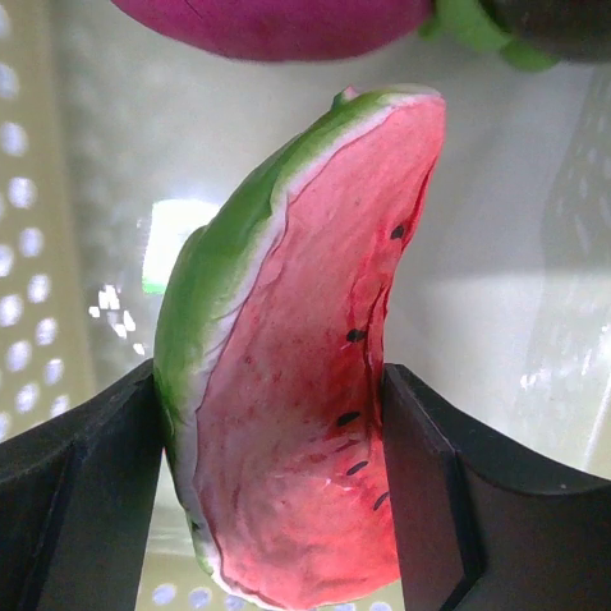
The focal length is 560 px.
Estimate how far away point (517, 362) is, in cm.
19.4
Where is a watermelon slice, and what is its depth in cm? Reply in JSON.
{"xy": [269, 338], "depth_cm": 11.0}
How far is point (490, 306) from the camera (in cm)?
18.6
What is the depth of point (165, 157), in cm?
17.3
